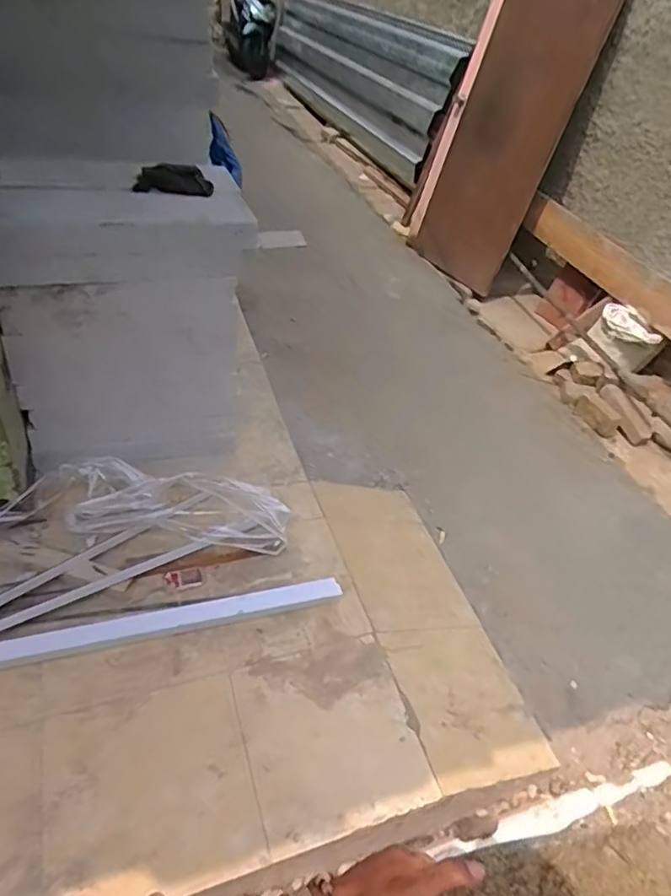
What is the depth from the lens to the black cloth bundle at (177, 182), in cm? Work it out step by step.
Opposite edges: (136, 177), (212, 183)
True size across the line of sight ≈ 20.7 cm
Apparent size = √((212 - 136)² + (183 - 177)²) = 76 px
Focal length ≈ 580 px
Depth = focal length × true size / apparent size = 580 × 20.7 / 76 = 158.0 cm
